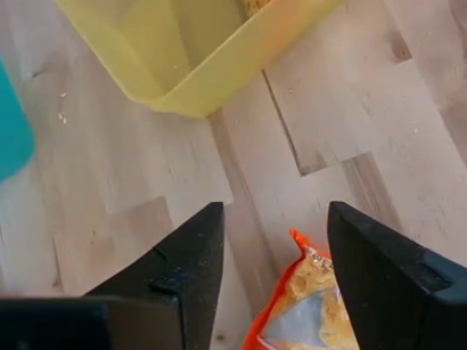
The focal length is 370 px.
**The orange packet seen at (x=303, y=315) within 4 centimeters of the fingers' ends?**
no

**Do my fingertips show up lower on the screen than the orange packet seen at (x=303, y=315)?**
no

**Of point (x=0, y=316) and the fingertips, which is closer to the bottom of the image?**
point (x=0, y=316)

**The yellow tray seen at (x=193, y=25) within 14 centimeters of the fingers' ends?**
no

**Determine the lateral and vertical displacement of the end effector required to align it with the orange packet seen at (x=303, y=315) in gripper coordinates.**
1.6 centimeters right, 7.6 centimeters down

